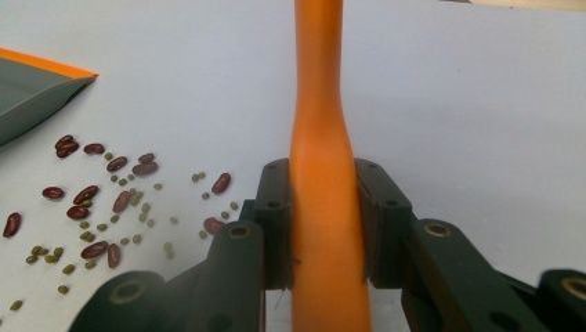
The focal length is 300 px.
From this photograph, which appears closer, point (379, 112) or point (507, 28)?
point (379, 112)

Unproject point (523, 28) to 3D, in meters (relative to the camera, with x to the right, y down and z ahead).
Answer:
(0.178, -0.106, 0.230)

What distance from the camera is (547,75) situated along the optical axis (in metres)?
0.205

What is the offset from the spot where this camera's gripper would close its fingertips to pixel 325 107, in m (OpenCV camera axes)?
(0.001, -0.025, -0.019)

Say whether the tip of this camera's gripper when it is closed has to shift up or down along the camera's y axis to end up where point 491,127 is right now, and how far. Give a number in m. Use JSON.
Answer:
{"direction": "up", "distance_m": 0.030}

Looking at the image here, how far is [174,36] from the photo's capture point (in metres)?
0.293

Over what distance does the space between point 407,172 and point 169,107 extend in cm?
18.8

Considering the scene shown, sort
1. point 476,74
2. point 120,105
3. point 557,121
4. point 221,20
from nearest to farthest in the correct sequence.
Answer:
point 557,121, point 476,74, point 120,105, point 221,20

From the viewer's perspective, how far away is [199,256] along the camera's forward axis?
0.574 feet

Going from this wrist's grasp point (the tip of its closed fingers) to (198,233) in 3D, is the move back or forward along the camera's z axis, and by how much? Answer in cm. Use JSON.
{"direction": "forward", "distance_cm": 7.0}

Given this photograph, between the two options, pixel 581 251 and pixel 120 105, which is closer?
pixel 581 251

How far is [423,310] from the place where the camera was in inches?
2.51

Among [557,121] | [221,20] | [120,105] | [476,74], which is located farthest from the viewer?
[221,20]

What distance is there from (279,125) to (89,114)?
16.9 centimetres

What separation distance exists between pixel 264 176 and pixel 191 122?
0.512 feet

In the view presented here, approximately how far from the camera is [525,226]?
0.158 meters

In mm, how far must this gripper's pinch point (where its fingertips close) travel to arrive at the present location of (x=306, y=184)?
25

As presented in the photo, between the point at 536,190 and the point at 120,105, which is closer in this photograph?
the point at 536,190

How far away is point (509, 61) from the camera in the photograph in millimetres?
216

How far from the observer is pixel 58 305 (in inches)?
6.78

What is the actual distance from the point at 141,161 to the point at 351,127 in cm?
15.1

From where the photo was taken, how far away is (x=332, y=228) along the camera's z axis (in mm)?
81

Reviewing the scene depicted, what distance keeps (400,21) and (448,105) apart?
98mm

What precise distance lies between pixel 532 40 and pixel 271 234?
260 mm

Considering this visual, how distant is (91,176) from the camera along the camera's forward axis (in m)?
0.218

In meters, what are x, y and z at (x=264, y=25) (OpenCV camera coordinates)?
(-0.026, -0.131, 0.281)

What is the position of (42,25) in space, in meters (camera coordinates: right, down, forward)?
(-0.289, -0.161, 0.344)
